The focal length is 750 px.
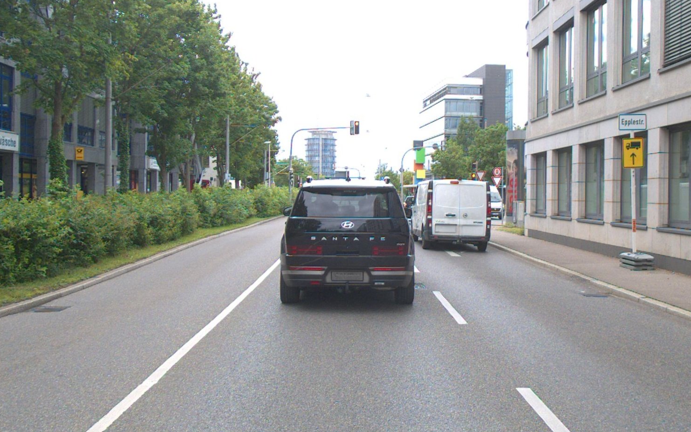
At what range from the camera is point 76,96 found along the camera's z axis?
1190 inches

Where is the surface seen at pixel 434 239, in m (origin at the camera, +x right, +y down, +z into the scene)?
(2.44, 0.61, 20.59)

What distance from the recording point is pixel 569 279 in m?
14.5

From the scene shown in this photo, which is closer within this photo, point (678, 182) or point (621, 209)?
point (678, 182)

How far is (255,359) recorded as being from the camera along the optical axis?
7227 millimetres

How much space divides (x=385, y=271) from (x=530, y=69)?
1863cm

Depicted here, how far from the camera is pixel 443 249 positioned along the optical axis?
21.2 meters

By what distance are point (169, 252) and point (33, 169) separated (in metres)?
27.0

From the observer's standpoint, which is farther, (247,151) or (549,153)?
(247,151)

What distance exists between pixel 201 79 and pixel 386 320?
36.0 metres

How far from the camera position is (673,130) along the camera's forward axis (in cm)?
1528

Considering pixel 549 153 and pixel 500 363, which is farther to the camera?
pixel 549 153

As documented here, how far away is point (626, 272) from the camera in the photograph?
14.6m

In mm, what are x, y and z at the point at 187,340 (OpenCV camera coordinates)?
(-1694, 1270, 8154)

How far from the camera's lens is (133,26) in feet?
102

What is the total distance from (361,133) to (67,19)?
93.4 feet

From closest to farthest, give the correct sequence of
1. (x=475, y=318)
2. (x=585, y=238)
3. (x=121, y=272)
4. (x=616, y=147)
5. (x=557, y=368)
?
(x=557, y=368)
(x=475, y=318)
(x=121, y=272)
(x=616, y=147)
(x=585, y=238)

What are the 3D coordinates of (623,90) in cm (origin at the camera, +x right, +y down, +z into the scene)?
(656, -283, 1753)

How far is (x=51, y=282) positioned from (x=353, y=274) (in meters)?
6.01

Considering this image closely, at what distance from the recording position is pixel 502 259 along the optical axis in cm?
1842

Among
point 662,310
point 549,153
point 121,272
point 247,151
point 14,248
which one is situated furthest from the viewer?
point 247,151

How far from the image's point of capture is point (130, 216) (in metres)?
18.6

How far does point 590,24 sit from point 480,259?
24.4 ft
